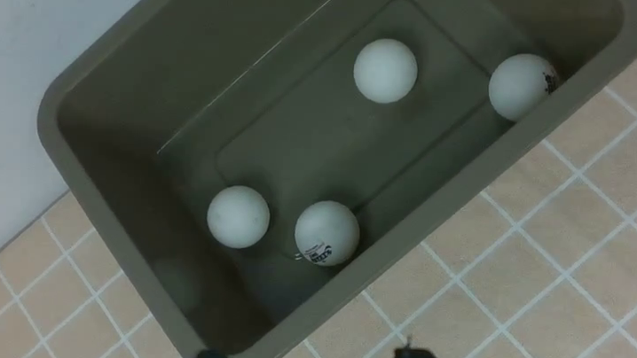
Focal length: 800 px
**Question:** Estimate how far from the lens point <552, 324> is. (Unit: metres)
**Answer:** 0.464

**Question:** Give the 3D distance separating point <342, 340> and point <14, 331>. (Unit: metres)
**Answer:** 0.235

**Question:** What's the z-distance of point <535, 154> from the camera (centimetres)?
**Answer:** 49.9

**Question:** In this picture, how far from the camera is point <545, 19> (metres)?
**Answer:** 0.494

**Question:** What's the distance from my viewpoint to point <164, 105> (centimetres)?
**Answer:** 54.1

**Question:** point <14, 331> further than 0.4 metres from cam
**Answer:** Yep

